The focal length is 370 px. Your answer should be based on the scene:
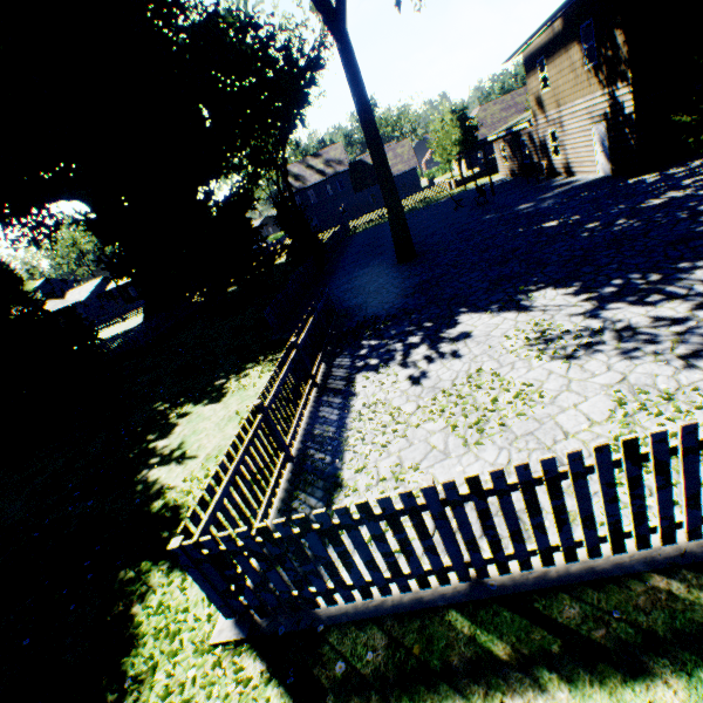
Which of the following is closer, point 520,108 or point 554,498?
point 554,498

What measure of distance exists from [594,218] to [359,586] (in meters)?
13.2

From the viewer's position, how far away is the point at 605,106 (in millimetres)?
15450

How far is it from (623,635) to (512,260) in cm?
1035

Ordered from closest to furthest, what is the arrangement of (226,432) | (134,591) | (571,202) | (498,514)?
(498,514) < (134,591) < (226,432) < (571,202)

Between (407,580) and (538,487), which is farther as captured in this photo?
(538,487)

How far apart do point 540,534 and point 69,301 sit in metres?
61.1

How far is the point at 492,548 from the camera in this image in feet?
10.8

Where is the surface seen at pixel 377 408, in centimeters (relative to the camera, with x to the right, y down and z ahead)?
(49, 105, 690)

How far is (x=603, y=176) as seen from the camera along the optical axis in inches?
673

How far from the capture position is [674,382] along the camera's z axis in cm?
470

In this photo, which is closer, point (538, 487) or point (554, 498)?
point (554, 498)

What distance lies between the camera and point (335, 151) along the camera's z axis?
2345 inches

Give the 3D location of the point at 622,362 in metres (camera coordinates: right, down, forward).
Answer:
(3.98, 0.16, 5.41)

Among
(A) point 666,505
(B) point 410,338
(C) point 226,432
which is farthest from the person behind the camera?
(B) point 410,338

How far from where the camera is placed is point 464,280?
1147 cm

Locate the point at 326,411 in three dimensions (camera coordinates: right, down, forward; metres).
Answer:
(-0.50, 1.21, 7.53)

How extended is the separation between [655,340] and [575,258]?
15.8ft

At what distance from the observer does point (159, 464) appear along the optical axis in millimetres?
8347

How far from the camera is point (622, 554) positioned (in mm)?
3176

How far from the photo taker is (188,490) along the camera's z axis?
681cm

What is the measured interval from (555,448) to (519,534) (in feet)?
5.72

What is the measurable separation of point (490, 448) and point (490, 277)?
23.6 feet
